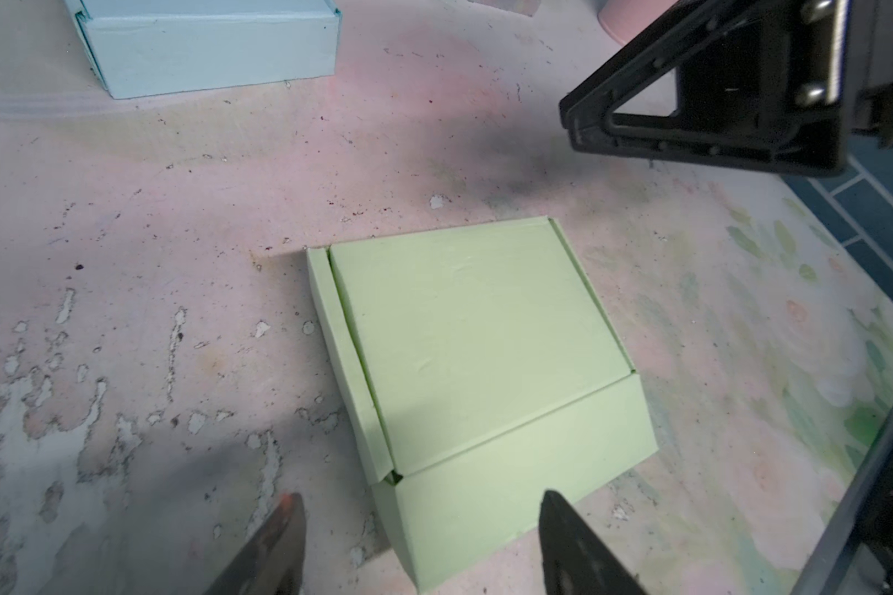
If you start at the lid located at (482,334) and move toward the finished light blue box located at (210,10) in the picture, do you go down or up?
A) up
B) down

A)

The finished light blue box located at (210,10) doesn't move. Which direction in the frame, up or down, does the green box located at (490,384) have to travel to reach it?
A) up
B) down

A)

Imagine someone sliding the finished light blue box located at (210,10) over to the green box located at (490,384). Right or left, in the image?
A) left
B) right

B)

